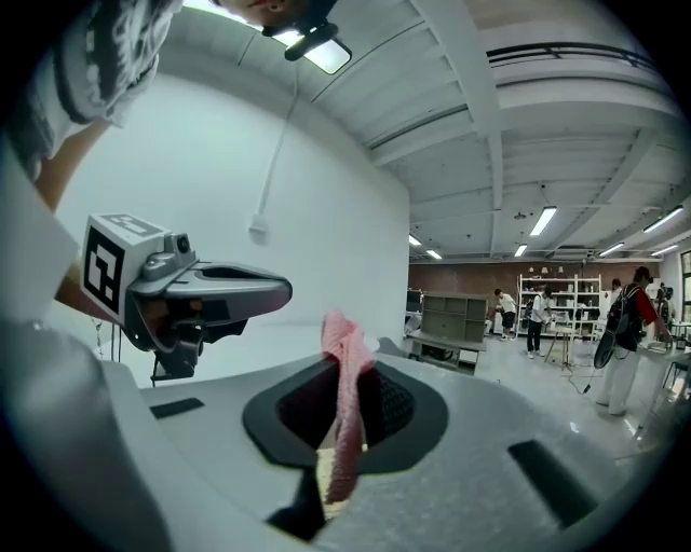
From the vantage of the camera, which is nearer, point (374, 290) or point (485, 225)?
point (374, 290)

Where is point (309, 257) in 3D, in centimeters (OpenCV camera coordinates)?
(-26.3, -11.3, 112.3)

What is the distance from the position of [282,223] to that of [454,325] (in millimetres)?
2412

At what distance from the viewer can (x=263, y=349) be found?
23.13 inches

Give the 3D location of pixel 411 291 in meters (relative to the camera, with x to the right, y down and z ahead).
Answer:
(1.797, 0.512, 4.292)

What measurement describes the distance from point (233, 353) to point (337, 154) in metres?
1.637

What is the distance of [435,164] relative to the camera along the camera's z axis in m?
1.725

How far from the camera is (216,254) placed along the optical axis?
2.340ft

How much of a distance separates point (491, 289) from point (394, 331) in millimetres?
4171

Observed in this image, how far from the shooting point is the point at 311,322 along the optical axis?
112.7 centimetres

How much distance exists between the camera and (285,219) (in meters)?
0.991

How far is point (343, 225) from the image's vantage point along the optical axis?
4.452 ft

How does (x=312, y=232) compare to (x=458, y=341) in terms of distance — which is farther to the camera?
(x=458, y=341)

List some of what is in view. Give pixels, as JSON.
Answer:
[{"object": "cloth", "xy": [343, 368]}]

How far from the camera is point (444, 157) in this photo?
157.7 centimetres

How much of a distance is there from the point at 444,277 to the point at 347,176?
15.187 feet

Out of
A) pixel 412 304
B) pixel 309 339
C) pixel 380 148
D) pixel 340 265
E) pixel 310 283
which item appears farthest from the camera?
pixel 412 304

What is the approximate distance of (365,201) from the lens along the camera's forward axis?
1.574m
